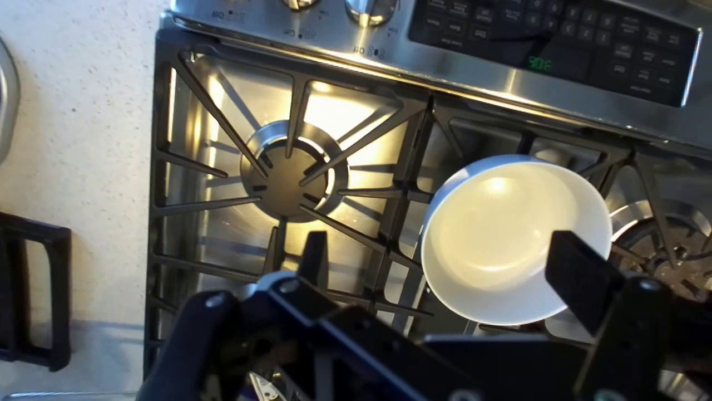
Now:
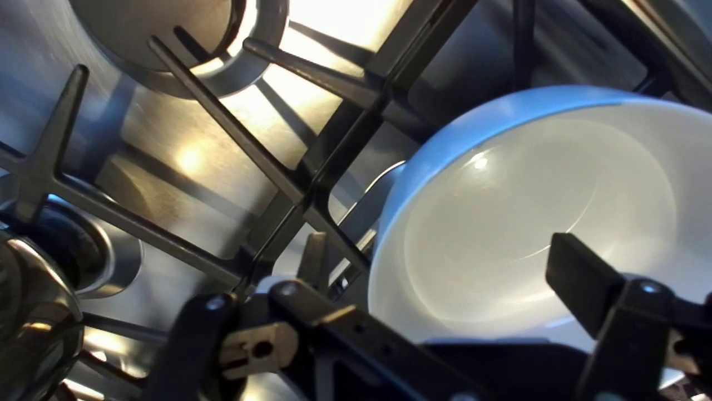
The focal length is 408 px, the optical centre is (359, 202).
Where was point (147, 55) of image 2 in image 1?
[294, 210]
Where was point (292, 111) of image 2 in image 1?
[365, 207]
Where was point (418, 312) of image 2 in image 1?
[462, 286]
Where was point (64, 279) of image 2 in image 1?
hidden
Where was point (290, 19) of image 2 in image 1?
[349, 165]
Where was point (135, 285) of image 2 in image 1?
hidden
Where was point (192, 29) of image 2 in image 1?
[311, 192]
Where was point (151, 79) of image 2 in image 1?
[293, 218]
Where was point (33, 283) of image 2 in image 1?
hidden
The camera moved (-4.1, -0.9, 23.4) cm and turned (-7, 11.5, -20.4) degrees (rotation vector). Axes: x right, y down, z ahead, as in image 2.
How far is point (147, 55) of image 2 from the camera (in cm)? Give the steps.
Match in image 1: (294, 210)
Lens distortion: small
With the camera's turn undone = (294, 210) rotated by (7, -11.5, 20.4) degrees = (217, 120)
Parallax in x = 217 - 147 = 70 px
Pixels from centre = 217 - 359 = -142 px
Depth = (focal length * move right - pixels from centre * move ahead) / parallax = (408 * (-4.1) - (-142) * 23.4) / 70 = (-1672.8 - (-3322.8)) / 70 = 1650 / 70 = 23.6 cm
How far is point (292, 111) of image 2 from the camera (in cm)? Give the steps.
Match in image 1: (365, 207)
Lens distortion: small
With the camera's turn undone = (365, 207) rotated by (7, -11.5, 20.4) degrees = (290, 145)
Parallax in y = 145 - 111 = 34 px
Pixels from centre = 145 - 202 = -57 px
Depth = (focal length * move down - pixels from centre * move ahead) / parallax = (408 * (-0.9) - (-57) * 23.4) / 34 = (-367.2 - (-1333.8)) / 34 = 966.6 / 34 = 28.4 cm
